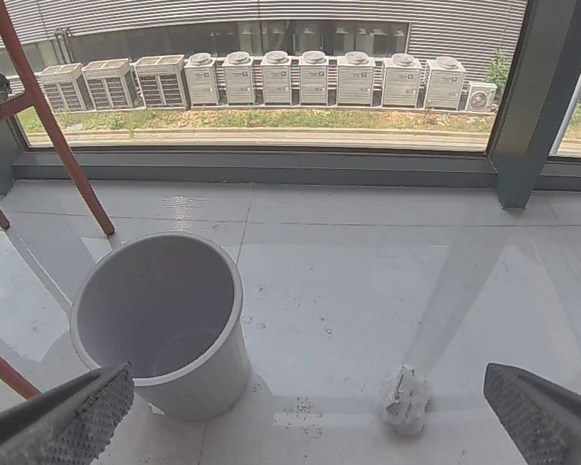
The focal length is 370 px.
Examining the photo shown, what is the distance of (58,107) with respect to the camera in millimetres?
696

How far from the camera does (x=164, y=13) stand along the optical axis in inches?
21.43

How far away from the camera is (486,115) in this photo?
63.3 cm

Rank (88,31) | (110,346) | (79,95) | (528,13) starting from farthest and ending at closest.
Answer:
(79,95) → (88,31) → (528,13) → (110,346)

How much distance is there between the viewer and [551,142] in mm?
522

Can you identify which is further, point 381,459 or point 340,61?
point 340,61

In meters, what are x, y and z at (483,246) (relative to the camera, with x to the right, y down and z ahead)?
(0.322, 0.028, 0.582)

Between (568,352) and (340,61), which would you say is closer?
(568,352)

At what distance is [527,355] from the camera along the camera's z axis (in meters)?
0.45

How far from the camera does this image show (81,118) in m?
0.71

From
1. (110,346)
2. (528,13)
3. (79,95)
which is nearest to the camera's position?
(110,346)

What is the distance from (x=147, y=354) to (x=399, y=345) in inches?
12.50

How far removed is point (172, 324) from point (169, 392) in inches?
5.83

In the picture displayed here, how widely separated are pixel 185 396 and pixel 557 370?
46.4 centimetres

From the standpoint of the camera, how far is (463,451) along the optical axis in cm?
37.6

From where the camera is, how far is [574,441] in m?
0.06

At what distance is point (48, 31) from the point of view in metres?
0.57

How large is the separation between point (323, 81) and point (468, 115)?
286 mm

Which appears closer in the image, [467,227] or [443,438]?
[443,438]

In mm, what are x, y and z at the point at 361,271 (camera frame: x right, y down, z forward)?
(107, 61, 563)

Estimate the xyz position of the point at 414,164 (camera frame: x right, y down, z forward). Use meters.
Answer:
(0.236, -0.127, 0.678)

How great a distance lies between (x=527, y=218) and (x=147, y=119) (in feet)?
2.51

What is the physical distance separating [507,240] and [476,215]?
0.247 ft
